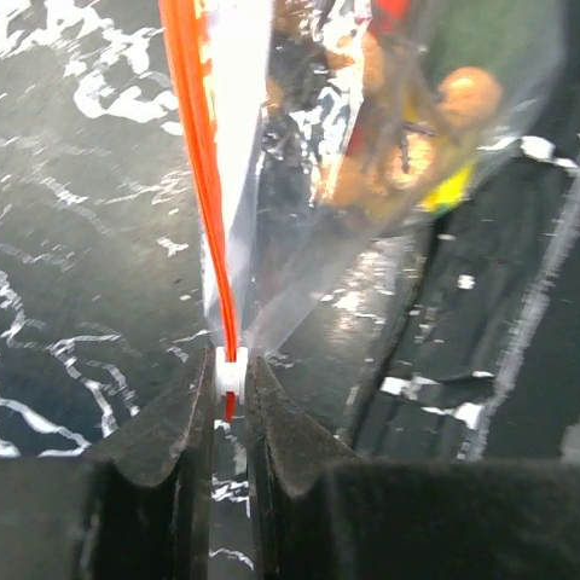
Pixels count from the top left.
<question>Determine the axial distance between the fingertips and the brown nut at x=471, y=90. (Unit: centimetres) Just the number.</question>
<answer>19.6</answer>
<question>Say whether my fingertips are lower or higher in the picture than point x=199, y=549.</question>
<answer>higher</answer>
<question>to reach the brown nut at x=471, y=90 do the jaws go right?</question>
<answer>yes</answer>
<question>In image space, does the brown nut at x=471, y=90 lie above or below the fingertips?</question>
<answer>above</answer>
